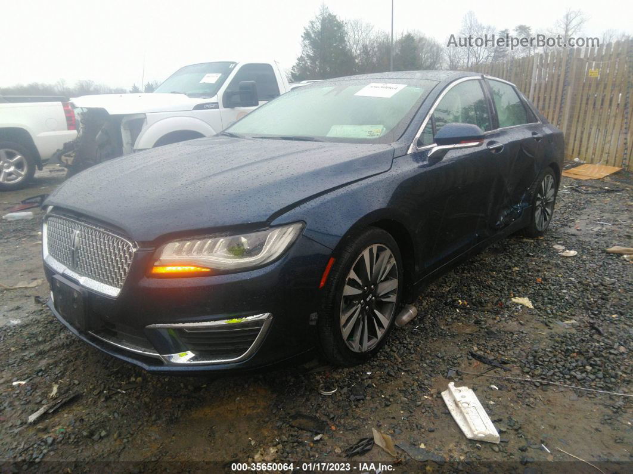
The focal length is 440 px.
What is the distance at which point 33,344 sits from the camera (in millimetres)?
2727

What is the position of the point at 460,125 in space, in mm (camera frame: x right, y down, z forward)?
(898, -695, 2740)

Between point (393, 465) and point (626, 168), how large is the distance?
9070 millimetres

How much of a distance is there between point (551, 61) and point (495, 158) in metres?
8.22

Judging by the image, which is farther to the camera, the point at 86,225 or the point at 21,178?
the point at 21,178

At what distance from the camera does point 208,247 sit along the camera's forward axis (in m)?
1.86

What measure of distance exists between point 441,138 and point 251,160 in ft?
3.80

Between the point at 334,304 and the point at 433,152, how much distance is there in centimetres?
122

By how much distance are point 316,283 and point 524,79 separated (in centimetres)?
1075

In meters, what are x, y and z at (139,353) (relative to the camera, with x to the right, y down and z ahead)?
(-0.80, 0.52, 1.97)

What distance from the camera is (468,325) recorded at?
295 cm

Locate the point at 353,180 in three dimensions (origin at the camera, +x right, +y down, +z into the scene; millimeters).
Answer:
(187, -286, 2242)

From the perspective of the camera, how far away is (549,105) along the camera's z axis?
9.95m

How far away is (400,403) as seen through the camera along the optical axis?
220 cm

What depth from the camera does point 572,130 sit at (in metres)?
9.56

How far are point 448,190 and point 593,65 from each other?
27.1 feet

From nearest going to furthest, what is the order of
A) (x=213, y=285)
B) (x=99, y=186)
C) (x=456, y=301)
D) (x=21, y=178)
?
(x=213, y=285)
(x=99, y=186)
(x=456, y=301)
(x=21, y=178)

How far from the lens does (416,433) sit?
2.01 meters

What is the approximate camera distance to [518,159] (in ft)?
12.1

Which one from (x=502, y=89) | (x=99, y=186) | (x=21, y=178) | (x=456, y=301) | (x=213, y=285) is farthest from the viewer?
(x=21, y=178)

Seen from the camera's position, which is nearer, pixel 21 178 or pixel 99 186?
pixel 99 186

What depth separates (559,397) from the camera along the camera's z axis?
7.29 ft

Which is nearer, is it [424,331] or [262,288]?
[262,288]
